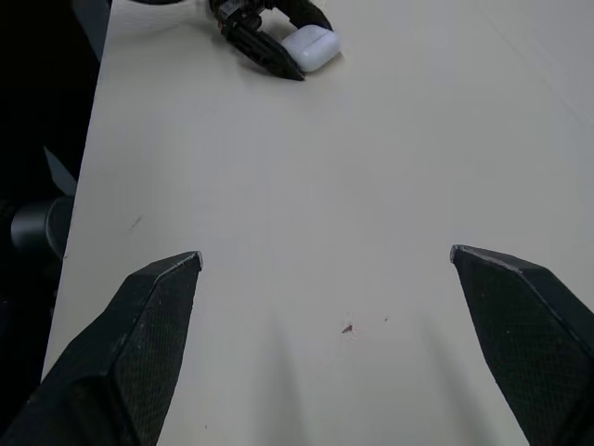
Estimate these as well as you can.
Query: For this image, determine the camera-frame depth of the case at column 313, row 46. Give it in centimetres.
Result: 31.0
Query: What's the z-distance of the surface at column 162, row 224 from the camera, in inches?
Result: 9.3
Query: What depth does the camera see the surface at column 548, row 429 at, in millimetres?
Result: 64
